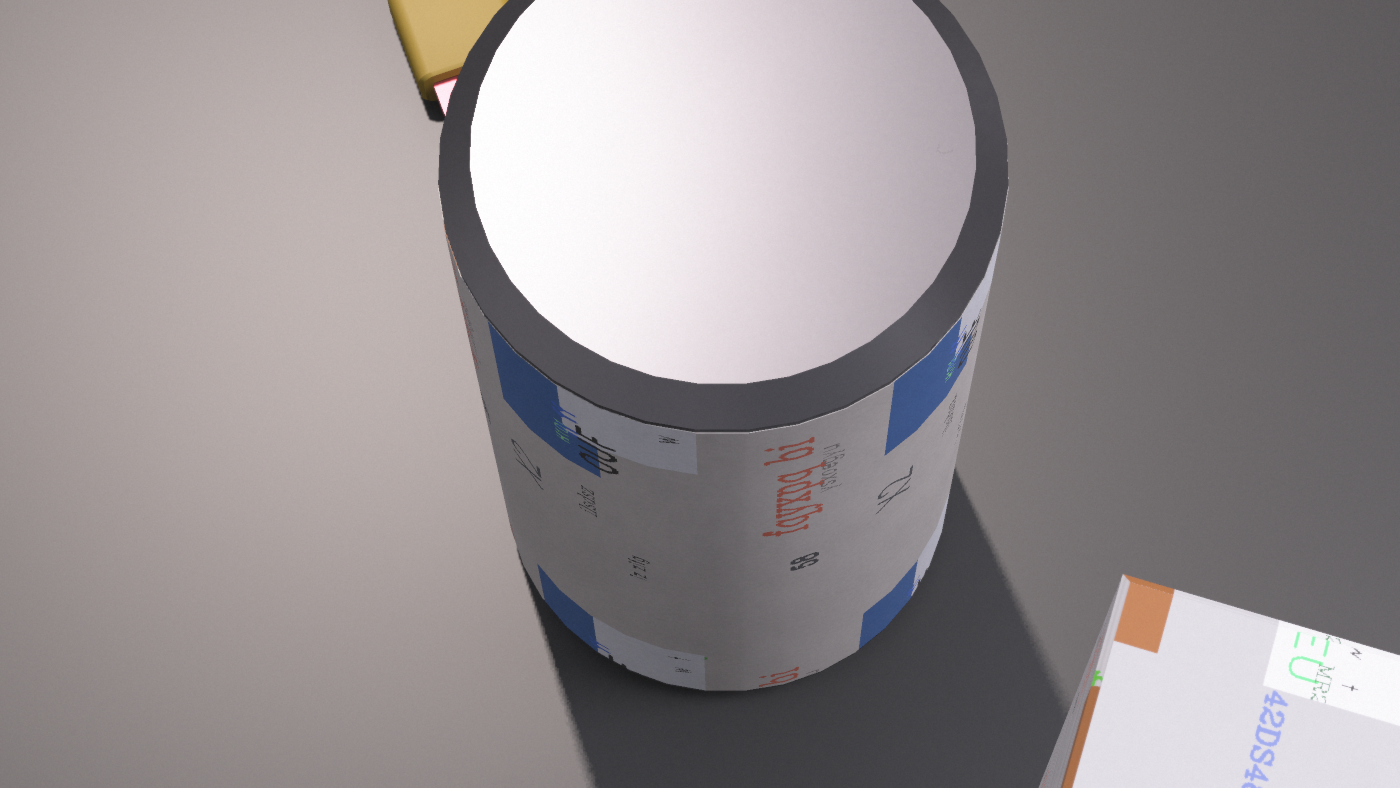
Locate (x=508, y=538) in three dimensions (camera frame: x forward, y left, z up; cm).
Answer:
(47.0, 2.9, -2.2)

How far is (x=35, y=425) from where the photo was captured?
0.477 m

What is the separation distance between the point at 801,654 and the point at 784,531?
6.0cm

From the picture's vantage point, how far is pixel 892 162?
357mm

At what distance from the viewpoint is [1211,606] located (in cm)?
28.0

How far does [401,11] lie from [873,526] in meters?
0.136

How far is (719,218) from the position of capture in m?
0.355

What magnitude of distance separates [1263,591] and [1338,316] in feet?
0.152

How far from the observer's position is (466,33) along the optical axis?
48.9 cm

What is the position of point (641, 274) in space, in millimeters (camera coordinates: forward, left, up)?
(352, 7, 13)

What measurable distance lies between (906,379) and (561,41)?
0.056 m

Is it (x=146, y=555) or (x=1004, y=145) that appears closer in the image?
(x=1004, y=145)

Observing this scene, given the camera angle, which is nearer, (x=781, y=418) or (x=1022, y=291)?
(x=781, y=418)

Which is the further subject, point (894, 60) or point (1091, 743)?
point (894, 60)

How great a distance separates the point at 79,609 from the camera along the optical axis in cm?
46.7

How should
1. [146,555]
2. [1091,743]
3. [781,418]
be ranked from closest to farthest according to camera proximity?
[1091,743], [781,418], [146,555]

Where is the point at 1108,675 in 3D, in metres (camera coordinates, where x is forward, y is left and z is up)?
(0.278, -0.036, -0.025)

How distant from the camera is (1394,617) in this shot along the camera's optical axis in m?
0.464

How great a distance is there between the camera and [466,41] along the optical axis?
48.8cm

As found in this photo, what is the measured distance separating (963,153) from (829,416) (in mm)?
34

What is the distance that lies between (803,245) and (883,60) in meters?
0.025

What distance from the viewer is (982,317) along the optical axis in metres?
0.379

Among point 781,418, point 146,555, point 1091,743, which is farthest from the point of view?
point 146,555
